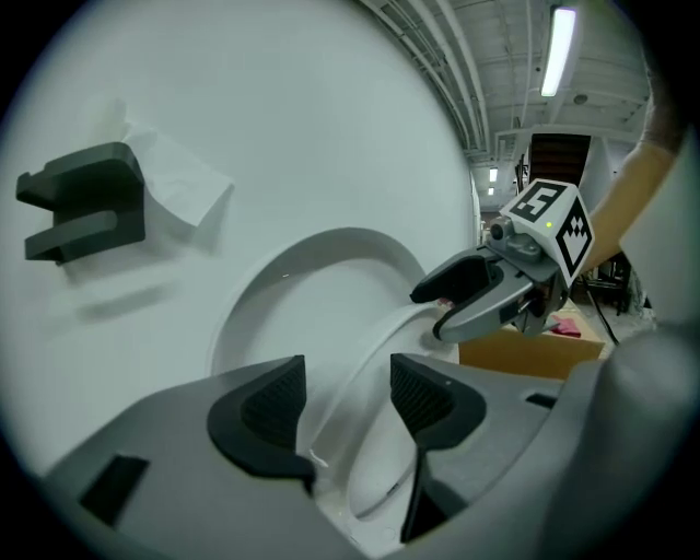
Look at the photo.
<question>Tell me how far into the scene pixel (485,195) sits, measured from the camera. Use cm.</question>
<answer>About 369.5 centimeters.</answer>
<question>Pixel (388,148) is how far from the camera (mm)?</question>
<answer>About 534 millimeters.</answer>
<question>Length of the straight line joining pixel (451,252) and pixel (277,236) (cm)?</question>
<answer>About 142.1 centimeters.</answer>
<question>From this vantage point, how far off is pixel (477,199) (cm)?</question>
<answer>About 347.3 centimeters.</answer>
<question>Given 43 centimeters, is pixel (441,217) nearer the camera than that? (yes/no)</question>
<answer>No.</answer>
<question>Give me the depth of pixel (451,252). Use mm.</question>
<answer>About 1283 millimeters.</answer>
